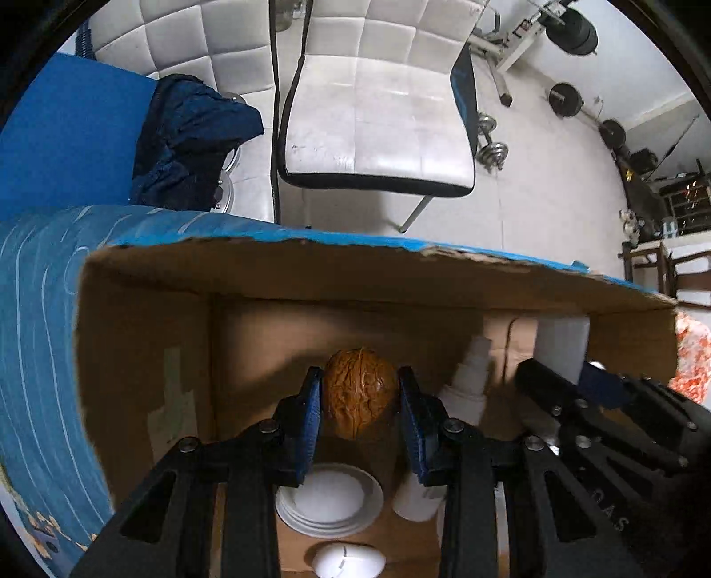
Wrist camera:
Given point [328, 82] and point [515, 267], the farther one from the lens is point [328, 82].
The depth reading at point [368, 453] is 16 cm.
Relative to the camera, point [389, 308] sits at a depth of 16 cm.
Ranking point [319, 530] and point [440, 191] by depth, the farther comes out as point [440, 191].
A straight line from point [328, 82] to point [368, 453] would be 69 cm long.
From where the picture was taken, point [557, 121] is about 121 cm away.
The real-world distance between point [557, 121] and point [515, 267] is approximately 219 cm.
